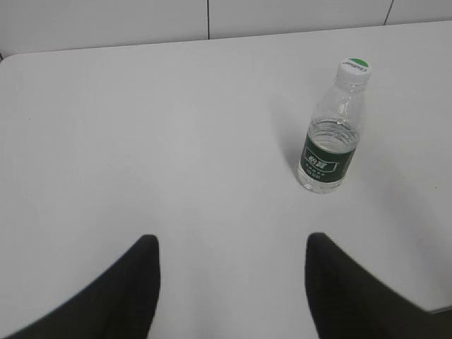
Q1. can u tell if the bottle near 328,135 is left or right of gripper
A1. right

Q2. How much more must the gripper move forward for its fingers to be level with the bottle near 328,135? In mm, please. No need to be exact. Number only.
A2. 265

